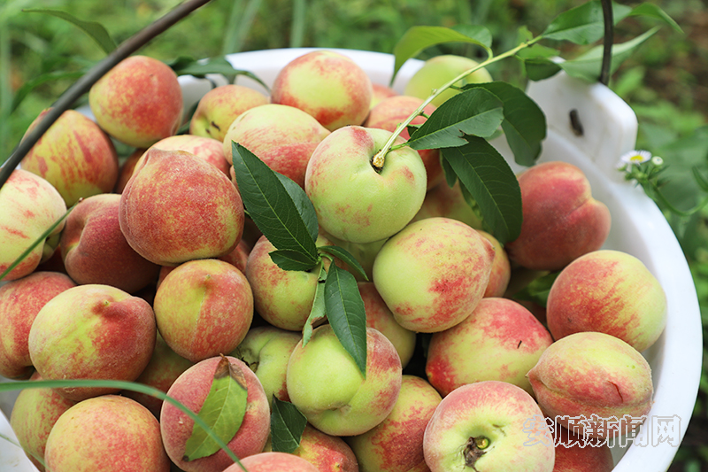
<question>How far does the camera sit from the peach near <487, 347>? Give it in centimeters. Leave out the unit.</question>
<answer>41.6</answer>
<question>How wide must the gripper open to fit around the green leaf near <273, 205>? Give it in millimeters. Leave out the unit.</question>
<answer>24</answer>
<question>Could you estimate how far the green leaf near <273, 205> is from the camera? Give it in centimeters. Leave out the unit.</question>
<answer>37.5</answer>
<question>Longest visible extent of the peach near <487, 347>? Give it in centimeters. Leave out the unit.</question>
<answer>6.9</answer>
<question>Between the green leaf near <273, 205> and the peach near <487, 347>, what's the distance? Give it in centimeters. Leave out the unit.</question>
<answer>14.2</answer>
